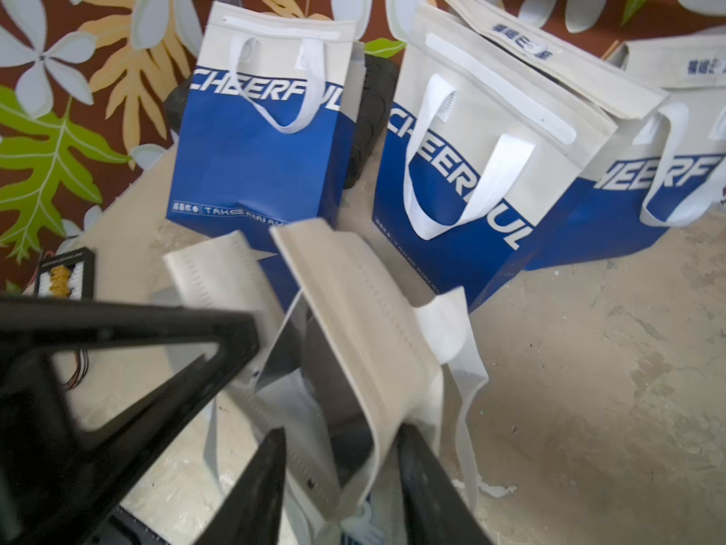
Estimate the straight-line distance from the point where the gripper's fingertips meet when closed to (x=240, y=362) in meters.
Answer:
0.045

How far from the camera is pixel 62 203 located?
0.462 meters

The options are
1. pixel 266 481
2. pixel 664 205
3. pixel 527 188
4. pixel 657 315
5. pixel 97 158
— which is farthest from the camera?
pixel 97 158

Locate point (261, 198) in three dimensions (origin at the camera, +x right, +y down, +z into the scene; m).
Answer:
(-0.119, -0.080, 0.347)

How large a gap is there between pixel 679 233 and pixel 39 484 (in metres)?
0.737

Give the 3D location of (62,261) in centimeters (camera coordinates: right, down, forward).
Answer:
(-44.4, -1.4, 41.6)

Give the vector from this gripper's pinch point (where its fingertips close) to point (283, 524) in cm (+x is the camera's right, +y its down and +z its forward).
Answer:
(-6.1, 14.8, 15.8)

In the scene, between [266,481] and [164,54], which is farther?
[164,54]

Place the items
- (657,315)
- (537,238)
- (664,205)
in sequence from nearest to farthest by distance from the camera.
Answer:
(537,238) < (664,205) < (657,315)

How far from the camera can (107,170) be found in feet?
1.672

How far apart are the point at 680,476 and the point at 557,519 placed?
14.9cm

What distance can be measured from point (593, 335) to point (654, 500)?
0.546 feet

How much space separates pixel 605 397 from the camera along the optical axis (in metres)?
0.391

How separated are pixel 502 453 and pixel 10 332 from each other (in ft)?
1.357

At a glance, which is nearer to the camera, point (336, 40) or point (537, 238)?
point (537, 238)

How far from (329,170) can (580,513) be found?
43.7 cm

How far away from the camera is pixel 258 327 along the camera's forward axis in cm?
11.8

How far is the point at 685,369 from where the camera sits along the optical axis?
1.358 ft

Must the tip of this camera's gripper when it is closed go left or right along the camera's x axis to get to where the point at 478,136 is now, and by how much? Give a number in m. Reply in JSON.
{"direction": "right", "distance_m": 0.108}

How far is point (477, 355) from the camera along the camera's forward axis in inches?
5.99

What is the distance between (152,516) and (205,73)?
0.477 metres

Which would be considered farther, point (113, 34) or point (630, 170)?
point (113, 34)

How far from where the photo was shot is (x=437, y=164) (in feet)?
1.084

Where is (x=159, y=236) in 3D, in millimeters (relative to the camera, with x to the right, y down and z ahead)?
(-328, -54, 464)

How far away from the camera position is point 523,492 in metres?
0.339

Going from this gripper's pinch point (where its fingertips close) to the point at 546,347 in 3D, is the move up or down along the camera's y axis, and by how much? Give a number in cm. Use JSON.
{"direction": "down", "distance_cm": 4.1}

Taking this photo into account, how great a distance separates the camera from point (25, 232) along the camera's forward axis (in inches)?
16.79
